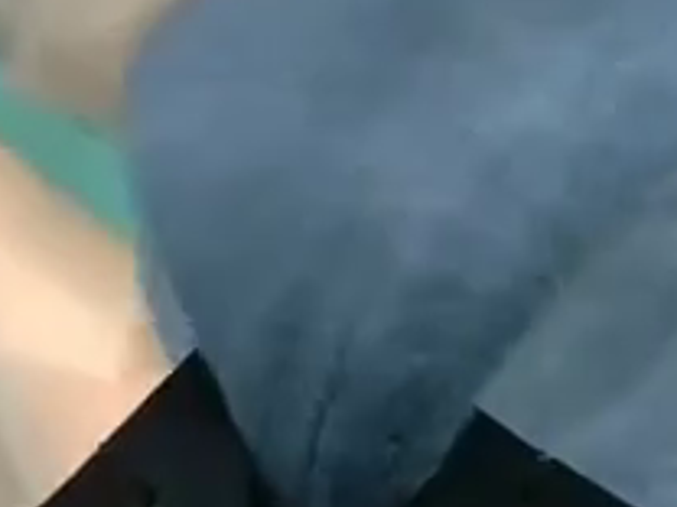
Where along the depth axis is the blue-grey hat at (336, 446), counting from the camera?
Around 8.7 cm.
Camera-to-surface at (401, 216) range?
Maybe 9.5 cm.
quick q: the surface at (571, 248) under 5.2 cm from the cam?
No
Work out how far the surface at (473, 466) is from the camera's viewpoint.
Looks like 7.7 cm.
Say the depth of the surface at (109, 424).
The depth is 42.8 cm.
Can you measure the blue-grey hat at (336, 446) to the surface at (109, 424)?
My estimate is 35.8 cm.
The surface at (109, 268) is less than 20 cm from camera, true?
No
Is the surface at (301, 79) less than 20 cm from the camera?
Yes
